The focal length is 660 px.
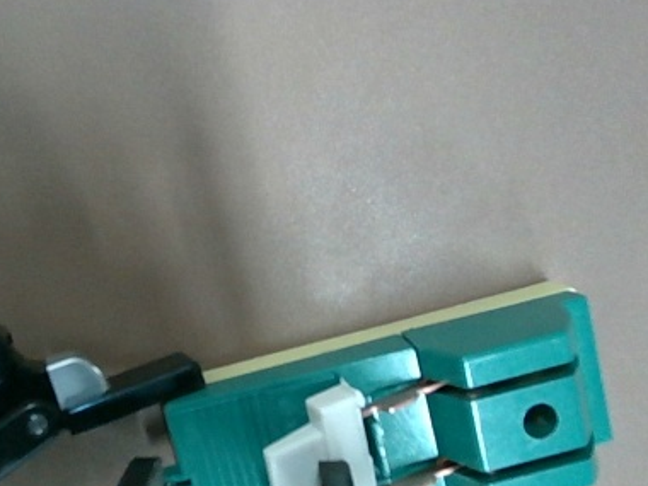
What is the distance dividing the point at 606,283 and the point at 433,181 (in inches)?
2.53

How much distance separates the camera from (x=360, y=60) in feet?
0.651

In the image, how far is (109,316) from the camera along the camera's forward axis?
192 mm

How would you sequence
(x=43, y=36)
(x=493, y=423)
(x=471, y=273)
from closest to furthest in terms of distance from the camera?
(x=493, y=423), (x=43, y=36), (x=471, y=273)

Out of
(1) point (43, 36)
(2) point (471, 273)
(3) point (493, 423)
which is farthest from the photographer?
(2) point (471, 273)

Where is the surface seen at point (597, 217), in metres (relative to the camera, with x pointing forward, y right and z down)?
(0.211, 0.085, -0.008)

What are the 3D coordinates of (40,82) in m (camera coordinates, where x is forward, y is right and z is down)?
(0.186, -0.082, -0.046)

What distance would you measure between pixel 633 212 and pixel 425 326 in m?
0.079

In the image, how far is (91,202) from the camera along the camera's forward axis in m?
0.190

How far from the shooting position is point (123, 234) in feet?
0.629

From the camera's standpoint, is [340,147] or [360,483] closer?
[360,483]

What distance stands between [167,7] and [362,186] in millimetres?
77

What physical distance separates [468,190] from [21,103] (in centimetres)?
13.5

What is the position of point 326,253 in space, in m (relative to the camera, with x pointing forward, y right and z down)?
(0.200, 0.000, 0.003)

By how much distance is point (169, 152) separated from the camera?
19.2cm

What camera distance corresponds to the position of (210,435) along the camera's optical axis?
17.0 cm

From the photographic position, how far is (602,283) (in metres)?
0.213

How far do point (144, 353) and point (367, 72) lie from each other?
0.352 ft

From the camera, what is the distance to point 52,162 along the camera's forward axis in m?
0.188

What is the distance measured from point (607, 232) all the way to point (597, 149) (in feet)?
0.086

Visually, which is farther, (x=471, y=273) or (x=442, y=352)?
(x=471, y=273)

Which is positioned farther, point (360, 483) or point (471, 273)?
point (471, 273)

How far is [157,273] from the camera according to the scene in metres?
0.194
